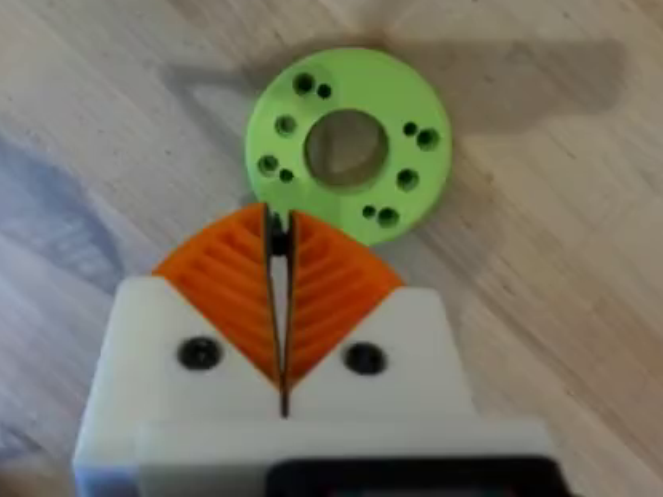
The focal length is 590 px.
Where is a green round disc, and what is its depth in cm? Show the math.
Location: (350, 79)
Opposite edges: (254, 110), (448, 172)
Size in the image = √((448 − 254)² + (172 − 110)²) = 204 px
Actual size ≈ 8.7 cm
Depth = focal length × actual size / size in the image = 590 × 8.7 / 204 = 25.2 cm
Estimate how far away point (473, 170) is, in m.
0.269
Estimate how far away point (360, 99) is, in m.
0.246
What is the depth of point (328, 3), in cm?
25.6
